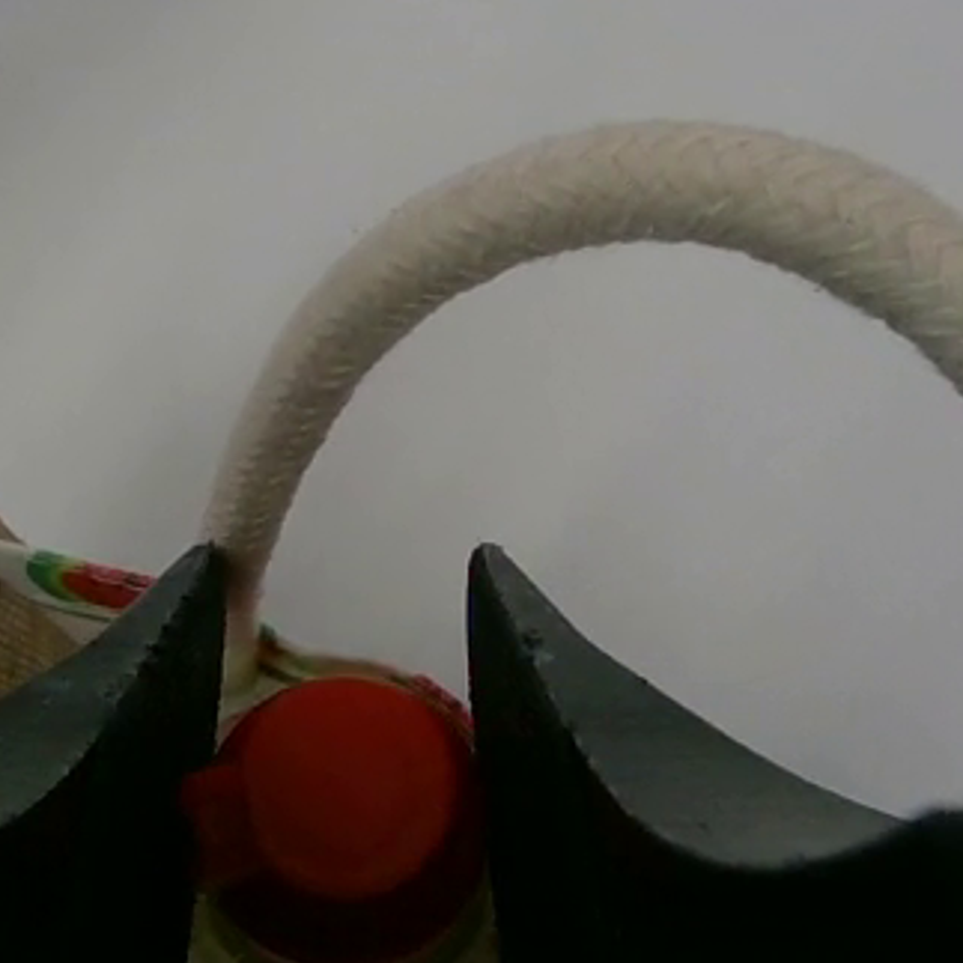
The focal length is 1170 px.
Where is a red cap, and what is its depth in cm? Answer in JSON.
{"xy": [335, 818], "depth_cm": 10.5}
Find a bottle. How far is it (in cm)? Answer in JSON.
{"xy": [344, 961], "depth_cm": 10.6}
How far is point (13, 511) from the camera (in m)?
0.344
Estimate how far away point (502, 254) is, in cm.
9.1
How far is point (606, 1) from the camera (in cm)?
41.8
